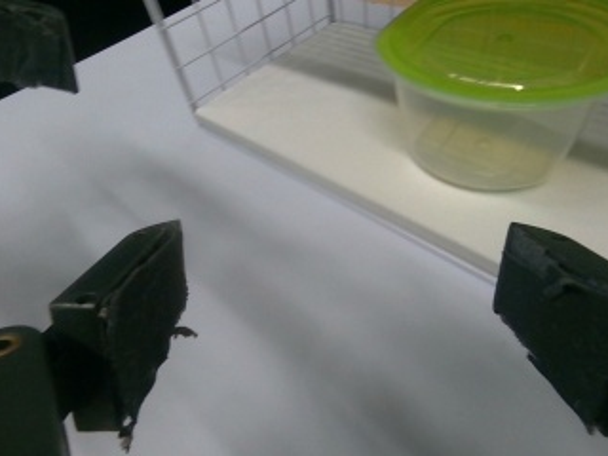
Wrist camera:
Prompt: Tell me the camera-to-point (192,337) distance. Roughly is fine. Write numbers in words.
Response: nineteen centimetres

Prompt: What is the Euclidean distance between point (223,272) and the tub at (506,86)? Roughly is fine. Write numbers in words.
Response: fifteen centimetres

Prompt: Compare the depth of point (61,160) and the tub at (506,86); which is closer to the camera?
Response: the tub at (506,86)

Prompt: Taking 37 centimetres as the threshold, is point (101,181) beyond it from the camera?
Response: no

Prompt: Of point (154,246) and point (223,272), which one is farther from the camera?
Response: point (223,272)

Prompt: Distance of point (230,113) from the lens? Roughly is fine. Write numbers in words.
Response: twenty-eight centimetres

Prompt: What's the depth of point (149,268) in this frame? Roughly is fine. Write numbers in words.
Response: seven centimetres

